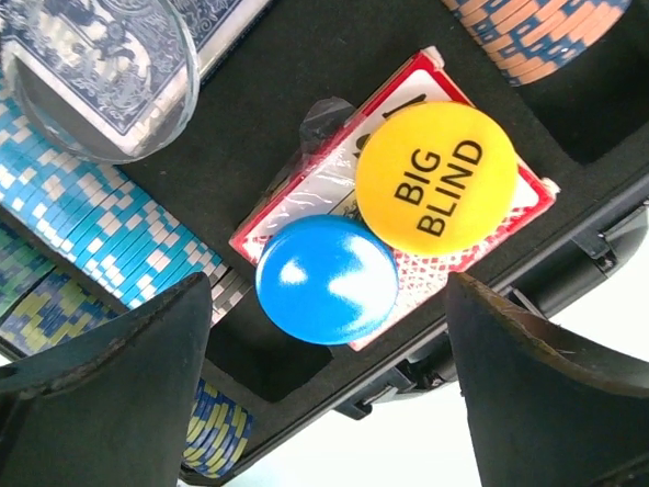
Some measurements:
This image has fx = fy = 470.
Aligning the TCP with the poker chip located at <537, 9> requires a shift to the right.
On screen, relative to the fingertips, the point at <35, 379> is lower.
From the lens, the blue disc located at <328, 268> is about 15.9 cm away.
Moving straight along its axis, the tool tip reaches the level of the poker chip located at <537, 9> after 4.1 cm.
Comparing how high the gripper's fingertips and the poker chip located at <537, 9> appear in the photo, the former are lower.
